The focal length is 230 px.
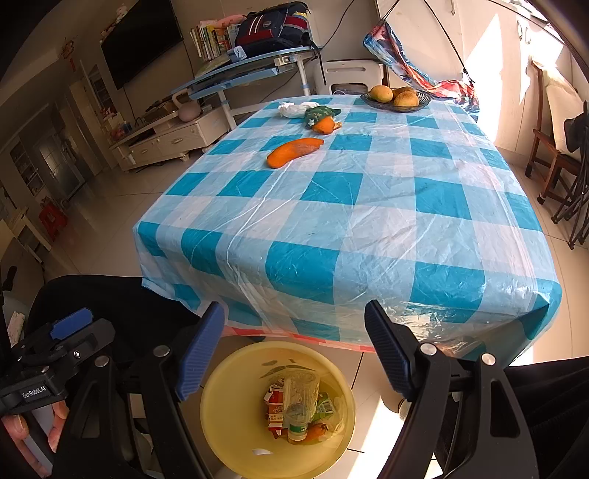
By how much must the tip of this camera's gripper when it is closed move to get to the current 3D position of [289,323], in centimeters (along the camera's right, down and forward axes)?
(-0.7, 5.3, 12.5)

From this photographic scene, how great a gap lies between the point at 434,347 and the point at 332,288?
0.306ft

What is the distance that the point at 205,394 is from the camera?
25.9cm

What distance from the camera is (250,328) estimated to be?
298mm

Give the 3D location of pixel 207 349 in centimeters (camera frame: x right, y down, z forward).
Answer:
(-3.8, 4.4, 8.6)

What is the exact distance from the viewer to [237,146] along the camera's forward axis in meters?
0.35

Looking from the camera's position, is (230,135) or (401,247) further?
(230,135)

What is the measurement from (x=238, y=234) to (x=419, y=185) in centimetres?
18.1

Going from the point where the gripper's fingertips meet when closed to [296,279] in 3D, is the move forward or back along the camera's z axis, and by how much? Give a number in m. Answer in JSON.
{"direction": "forward", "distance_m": 0.039}

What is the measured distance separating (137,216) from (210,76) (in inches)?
38.49

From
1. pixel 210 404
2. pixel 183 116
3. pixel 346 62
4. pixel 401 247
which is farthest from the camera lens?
pixel 183 116

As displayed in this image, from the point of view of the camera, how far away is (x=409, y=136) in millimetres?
268

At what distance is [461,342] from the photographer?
17.7cm

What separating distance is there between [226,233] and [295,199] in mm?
74

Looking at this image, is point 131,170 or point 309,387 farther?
point 131,170

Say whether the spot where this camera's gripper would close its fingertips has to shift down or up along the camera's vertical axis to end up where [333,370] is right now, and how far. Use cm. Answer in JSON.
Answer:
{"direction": "down", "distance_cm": 11.9}

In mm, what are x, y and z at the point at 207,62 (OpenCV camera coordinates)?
(-569, -1192, 1016)

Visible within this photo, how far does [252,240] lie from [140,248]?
0.22m

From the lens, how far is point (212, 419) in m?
0.24

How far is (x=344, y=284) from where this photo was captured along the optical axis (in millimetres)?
152

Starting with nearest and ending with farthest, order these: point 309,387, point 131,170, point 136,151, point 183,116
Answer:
point 309,387
point 183,116
point 136,151
point 131,170

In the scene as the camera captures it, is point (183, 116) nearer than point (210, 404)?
No

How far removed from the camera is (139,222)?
10.44 inches

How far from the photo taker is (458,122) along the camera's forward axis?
281mm

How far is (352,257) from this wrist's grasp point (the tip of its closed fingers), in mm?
55

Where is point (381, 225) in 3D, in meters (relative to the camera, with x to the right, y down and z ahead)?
(0.069, -0.017, 0.170)

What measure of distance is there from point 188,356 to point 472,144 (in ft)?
1.26
